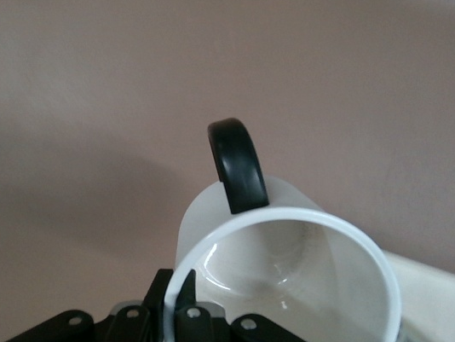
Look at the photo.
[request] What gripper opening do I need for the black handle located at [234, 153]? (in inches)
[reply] 0.6
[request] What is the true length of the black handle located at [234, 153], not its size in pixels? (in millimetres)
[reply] 38
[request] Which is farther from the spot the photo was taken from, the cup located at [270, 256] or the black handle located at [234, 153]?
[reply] cup
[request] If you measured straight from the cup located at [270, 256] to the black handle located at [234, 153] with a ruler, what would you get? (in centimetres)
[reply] 9.7
